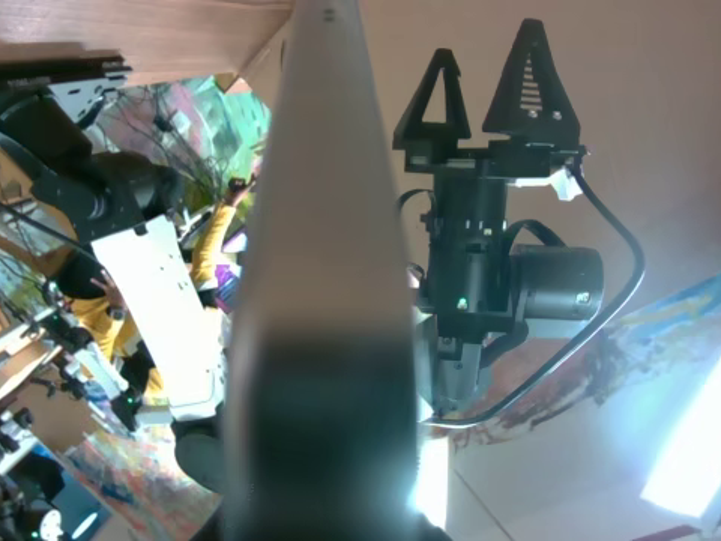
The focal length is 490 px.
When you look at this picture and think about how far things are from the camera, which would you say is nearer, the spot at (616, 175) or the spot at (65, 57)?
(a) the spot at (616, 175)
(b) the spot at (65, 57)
b
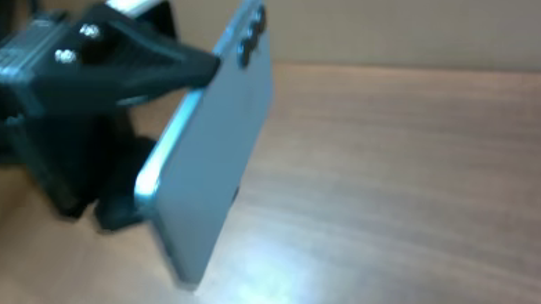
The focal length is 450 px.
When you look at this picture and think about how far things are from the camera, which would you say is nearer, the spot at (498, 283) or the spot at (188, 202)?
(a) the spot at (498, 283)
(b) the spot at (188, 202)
b
